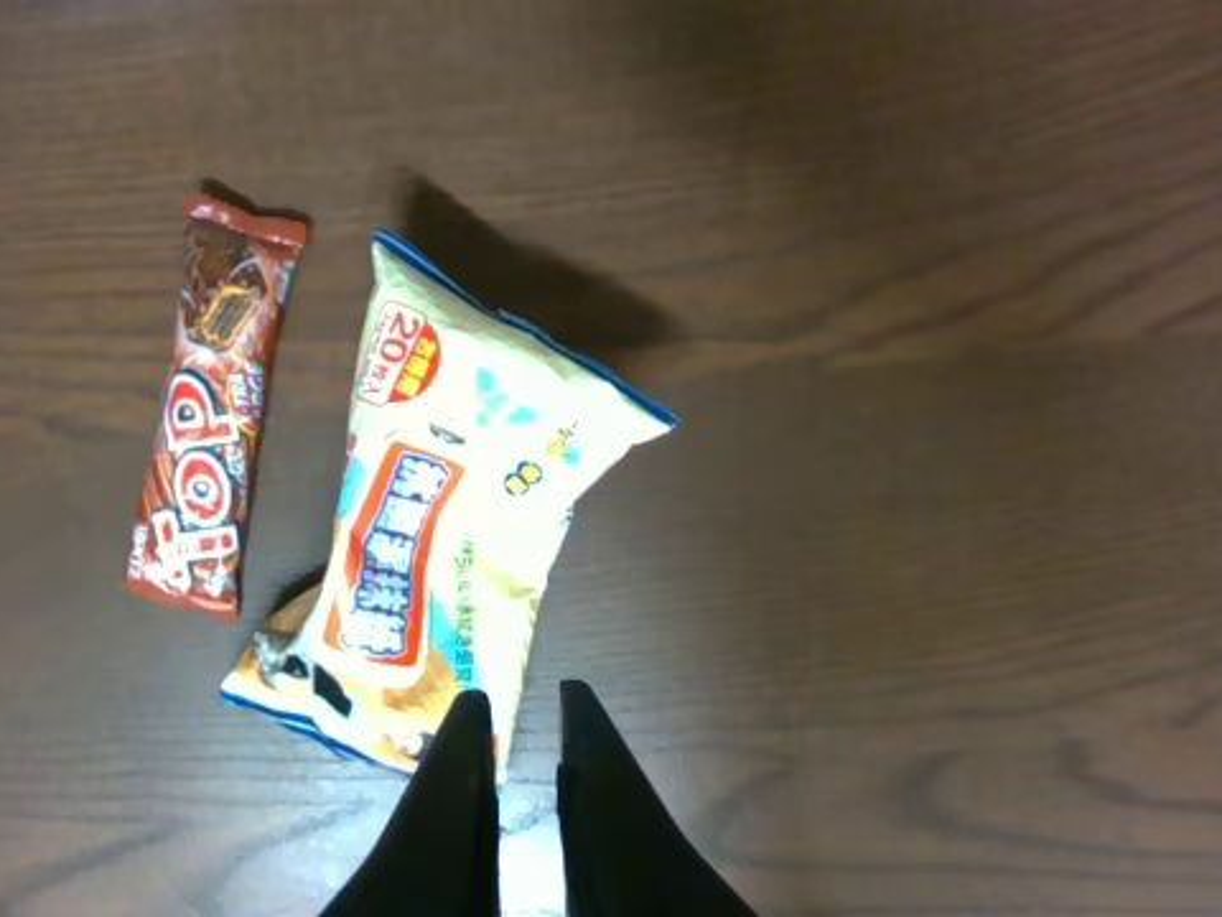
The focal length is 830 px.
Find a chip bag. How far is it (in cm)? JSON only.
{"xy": [495, 421], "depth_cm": 31.0}
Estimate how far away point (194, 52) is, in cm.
36.0
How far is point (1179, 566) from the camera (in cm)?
37.2
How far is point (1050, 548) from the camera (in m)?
0.37
